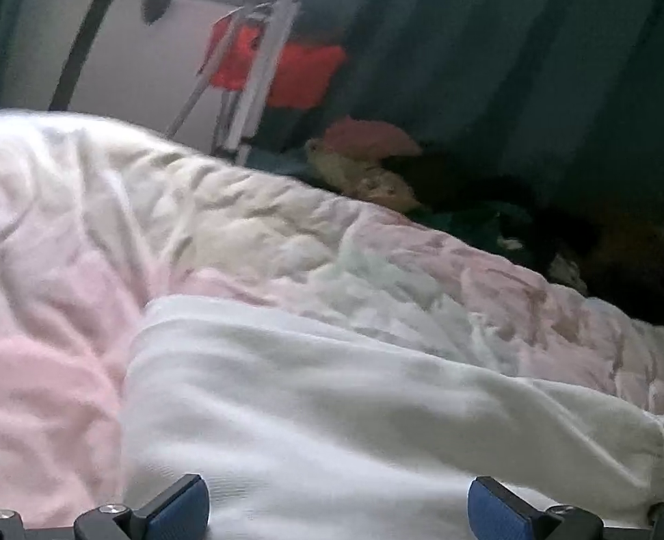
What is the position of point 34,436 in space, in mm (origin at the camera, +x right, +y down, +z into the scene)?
(-180, 92, 257)

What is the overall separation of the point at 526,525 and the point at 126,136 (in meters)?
0.65

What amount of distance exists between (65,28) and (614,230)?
2054 mm

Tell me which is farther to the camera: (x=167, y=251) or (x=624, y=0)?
(x=624, y=0)

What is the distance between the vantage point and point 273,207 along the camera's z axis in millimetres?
643

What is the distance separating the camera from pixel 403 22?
1.44 meters

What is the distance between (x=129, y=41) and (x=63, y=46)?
0.28 metres

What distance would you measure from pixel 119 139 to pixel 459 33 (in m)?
1.21

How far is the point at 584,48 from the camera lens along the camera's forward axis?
143.0 centimetres

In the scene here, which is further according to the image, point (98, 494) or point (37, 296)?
point (37, 296)

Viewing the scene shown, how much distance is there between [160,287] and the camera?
0.43 metres

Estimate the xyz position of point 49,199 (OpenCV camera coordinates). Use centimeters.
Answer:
(-27.4, -7.9, 44.6)

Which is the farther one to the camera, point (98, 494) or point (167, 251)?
point (167, 251)

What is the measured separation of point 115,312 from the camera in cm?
37.6

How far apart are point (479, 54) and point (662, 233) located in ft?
3.23

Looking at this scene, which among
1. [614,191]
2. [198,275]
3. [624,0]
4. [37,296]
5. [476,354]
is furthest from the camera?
[614,191]

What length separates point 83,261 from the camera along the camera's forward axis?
0.41 meters

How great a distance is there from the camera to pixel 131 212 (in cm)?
50.6

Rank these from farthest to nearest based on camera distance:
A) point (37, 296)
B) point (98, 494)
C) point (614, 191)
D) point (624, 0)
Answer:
1. point (614, 191)
2. point (624, 0)
3. point (37, 296)
4. point (98, 494)

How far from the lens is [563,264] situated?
1.36 meters

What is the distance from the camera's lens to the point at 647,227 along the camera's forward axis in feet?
5.14

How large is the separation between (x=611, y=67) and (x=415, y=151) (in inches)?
30.04

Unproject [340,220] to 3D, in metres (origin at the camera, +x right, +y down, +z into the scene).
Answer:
(0.011, -0.068, 0.689)
